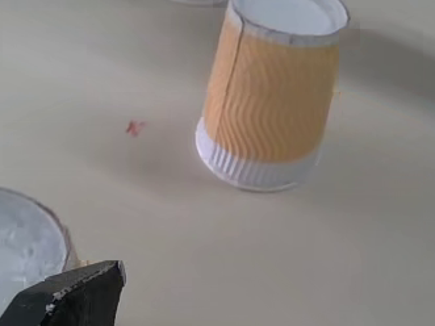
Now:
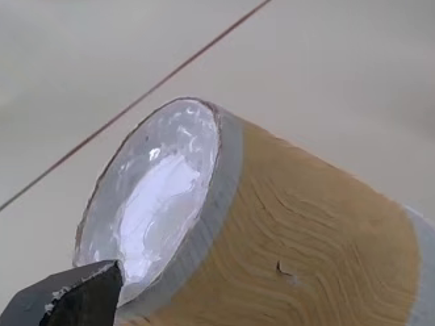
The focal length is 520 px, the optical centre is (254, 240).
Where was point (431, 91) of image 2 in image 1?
[118, 125]
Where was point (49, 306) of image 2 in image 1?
on the gripper
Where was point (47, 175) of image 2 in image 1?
out of view
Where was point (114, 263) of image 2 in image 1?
on the gripper
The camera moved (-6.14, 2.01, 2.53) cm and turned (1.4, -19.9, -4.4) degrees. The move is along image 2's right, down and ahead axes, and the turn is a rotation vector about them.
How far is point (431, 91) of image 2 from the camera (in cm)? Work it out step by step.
Same point in image 1: (118, 125)
Lens distortion: small
Without the rotation = (118, 125) rotated by (-1.4, 19.9, 4.4) degrees = (310, 138)
Shift in x = 310 - 431 = -121 px
Pixels from centre = 310 - 254 = 56 px
Depth = (focal length * move right - pixels from centre * move ahead) / shift = (520 * (-6.14) - 56 * 2.53) / (-121) = (-3192.8 - 141.68) / (-121) = -3334.48 / (-121) = 27.6 cm
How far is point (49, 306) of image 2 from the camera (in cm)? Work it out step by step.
Same point in image 1: it moves with the camera, so can't triangulate
Depth by eye ≈ 7.2 cm
